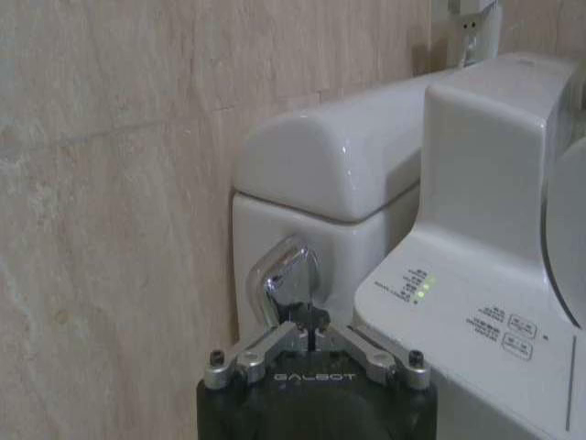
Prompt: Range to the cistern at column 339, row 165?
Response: Looks like 20.2 cm.

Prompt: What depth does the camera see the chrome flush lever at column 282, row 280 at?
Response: It's roughly 20.6 cm from the lens.

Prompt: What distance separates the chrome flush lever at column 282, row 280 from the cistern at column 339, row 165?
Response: Roughly 7.1 cm.

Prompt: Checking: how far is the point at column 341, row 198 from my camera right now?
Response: Around 20.5 cm.

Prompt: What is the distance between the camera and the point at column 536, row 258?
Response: Its depth is about 15.9 cm.

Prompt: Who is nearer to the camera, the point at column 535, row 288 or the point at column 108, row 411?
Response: The point at column 535, row 288 is nearer.

